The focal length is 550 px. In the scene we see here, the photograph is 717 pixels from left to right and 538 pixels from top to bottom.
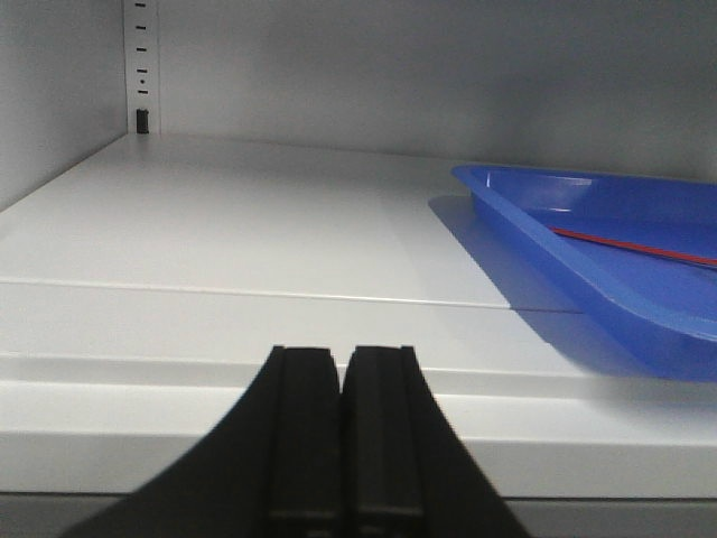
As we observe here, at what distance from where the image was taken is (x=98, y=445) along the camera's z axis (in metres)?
0.170

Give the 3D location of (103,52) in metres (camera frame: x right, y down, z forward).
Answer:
(-0.208, -0.165, 0.482)

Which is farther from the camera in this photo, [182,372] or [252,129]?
[252,129]

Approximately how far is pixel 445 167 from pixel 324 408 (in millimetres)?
483

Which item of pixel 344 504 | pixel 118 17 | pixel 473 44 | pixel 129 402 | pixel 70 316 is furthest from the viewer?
pixel 473 44

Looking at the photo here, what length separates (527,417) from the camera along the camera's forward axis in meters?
0.198

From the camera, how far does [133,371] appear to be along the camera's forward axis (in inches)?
7.56

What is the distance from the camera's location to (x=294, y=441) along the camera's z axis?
84mm

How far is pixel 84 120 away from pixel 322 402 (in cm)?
42.2

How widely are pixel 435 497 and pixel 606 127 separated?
62.3 cm

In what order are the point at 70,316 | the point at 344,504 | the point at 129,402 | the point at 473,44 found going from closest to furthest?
the point at 344,504, the point at 129,402, the point at 70,316, the point at 473,44

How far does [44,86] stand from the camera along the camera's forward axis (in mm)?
368

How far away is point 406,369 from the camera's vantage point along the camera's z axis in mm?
106

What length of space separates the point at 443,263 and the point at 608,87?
0.407 metres

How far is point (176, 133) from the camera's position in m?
0.572

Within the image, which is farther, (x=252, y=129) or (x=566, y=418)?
(x=252, y=129)

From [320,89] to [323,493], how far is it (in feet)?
1.749

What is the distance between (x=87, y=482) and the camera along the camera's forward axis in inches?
6.87

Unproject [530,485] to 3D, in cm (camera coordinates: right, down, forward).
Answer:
(6.5, 8.4, 19.4)

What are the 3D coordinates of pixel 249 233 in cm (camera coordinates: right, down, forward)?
(-5.5, -0.6, 32.1)

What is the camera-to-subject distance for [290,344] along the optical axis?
0.212m

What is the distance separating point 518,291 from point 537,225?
3.5 cm

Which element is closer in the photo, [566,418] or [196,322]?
[566,418]
